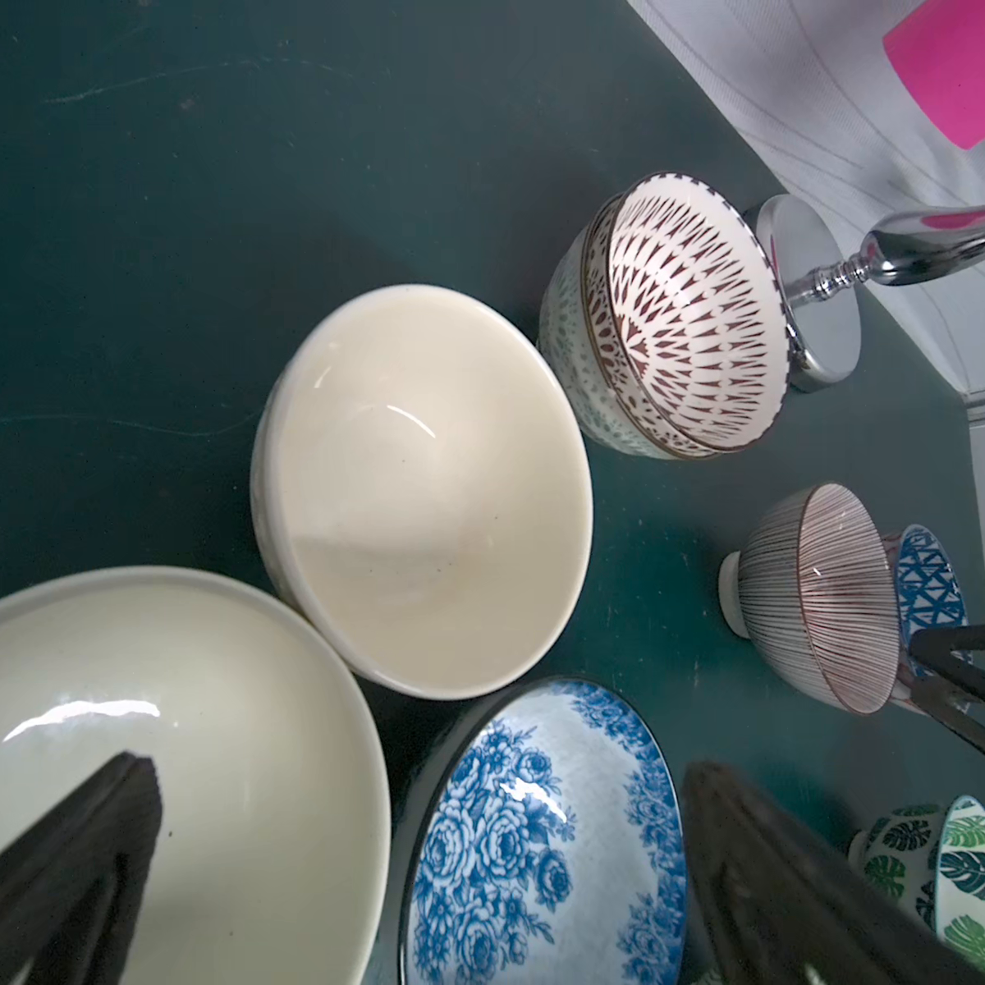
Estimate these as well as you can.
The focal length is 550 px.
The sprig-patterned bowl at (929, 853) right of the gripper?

Yes.

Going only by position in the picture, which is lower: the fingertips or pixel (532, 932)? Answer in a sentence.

Pixel (532, 932) is lower in the picture.

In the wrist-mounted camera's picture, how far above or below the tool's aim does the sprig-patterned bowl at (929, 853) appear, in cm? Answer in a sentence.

I'd say 22.5 centimeters down.

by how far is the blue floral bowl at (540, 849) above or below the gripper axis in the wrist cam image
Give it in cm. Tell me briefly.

Looks like 12.6 centimeters down.

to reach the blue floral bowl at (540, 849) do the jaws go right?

Yes.

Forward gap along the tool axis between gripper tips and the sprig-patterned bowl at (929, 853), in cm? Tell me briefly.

12.4 centimeters more.

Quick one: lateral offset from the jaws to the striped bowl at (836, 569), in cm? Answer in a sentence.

That's 23.1 centimeters right.

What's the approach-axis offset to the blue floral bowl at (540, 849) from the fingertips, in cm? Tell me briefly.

Approximately 6.7 centimeters.

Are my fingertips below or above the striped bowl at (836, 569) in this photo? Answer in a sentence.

The fingertips appear below the striped bowl at (836, 569) in the photo.

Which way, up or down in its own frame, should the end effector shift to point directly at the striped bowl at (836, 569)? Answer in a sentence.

It's down in the gripper's frame.

